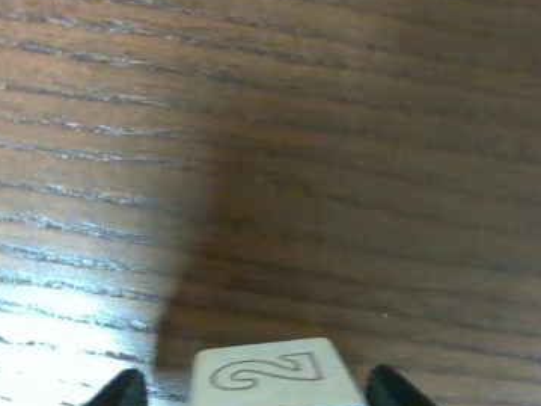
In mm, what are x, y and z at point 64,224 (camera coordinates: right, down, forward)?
(-43, 4, 100)

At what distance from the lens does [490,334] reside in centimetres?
11.0

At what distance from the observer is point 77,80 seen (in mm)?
97

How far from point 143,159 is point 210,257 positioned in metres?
0.025

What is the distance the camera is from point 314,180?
0.103m

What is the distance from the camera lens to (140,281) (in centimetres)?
10.2

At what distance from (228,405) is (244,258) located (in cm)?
3.4

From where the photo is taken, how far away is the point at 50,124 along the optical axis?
0.321ft

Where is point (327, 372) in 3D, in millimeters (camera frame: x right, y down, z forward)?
(10, 30, 87)

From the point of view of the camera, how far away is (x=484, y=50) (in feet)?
0.343

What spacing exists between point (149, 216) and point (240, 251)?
0.020 metres

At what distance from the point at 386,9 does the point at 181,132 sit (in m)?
0.048

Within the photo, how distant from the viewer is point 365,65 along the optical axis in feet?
0.336

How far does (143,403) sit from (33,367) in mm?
29

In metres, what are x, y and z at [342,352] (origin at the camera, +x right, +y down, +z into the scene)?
(0.016, 0.033, 0.107)

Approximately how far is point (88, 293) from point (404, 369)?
7.1 cm

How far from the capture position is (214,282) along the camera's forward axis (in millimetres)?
103

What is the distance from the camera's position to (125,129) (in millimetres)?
99
